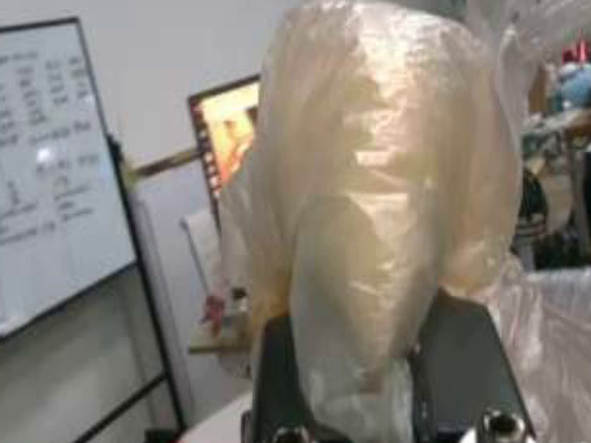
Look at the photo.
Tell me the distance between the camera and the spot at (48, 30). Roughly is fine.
Around 2.6 m

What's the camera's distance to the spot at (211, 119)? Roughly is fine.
Around 1.4 m

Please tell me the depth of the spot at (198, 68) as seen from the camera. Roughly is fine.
Around 3.4 m

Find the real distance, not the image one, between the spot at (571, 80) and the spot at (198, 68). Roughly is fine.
Around 1.9 m

